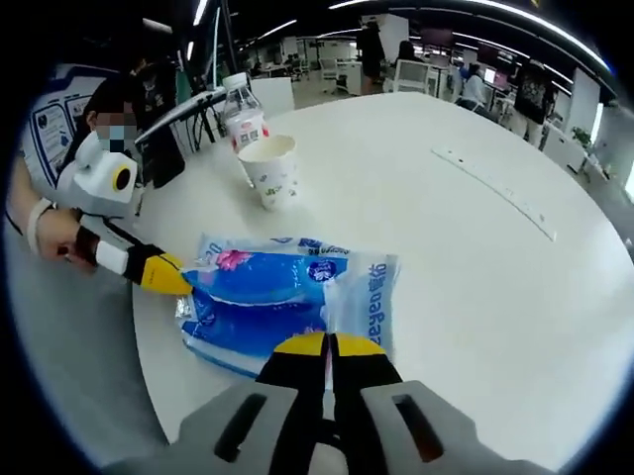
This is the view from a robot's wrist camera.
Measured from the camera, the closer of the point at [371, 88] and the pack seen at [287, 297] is the pack seen at [287, 297].
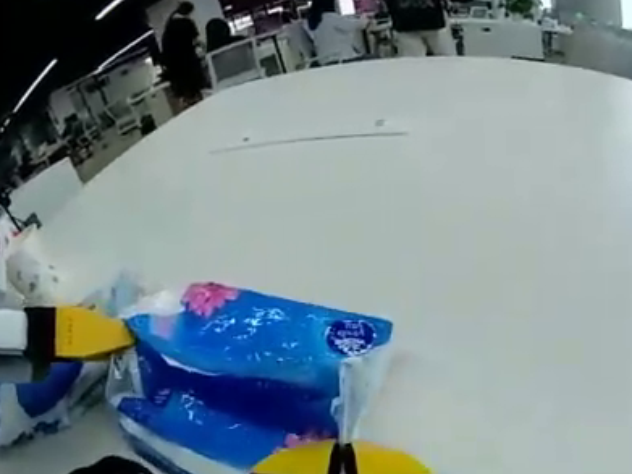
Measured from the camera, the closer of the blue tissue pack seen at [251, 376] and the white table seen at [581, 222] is the blue tissue pack.
